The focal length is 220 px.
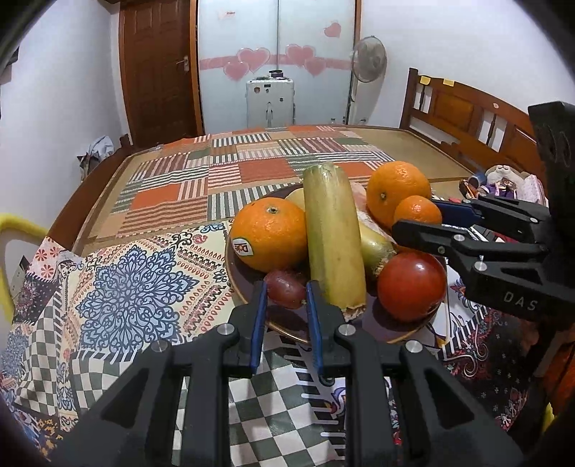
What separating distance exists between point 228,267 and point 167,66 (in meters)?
2.635

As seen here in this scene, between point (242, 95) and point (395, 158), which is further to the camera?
point (242, 95)

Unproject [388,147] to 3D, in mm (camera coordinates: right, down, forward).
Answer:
(530, -443, 1018)

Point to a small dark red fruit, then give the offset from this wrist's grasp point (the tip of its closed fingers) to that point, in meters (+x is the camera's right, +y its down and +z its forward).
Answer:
(286, 289), offset (-0.001, -0.003, -0.012)

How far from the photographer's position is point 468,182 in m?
0.733

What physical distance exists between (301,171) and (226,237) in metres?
0.569

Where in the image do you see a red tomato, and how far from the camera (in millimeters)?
(412, 286), 112 millimeters

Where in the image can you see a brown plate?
(248, 284)

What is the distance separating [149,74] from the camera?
158.6 centimetres

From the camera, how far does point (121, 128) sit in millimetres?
1828

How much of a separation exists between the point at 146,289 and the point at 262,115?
1.646 m

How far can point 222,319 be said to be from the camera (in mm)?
152

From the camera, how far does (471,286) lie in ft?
0.239

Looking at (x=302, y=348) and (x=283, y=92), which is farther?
(x=283, y=92)

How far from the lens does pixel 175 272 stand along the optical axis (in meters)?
0.186

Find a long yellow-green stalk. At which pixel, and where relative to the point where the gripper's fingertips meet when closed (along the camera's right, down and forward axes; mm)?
[334, 237], offset (28, -31, 1)

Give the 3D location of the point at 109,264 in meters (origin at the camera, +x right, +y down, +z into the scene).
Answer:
(-0.203, 0.037, 0.188)

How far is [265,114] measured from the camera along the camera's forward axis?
150.8 centimetres

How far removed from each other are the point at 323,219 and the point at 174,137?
269.0 centimetres

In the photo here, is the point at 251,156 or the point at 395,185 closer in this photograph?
the point at 395,185

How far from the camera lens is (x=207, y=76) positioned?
1.458 metres
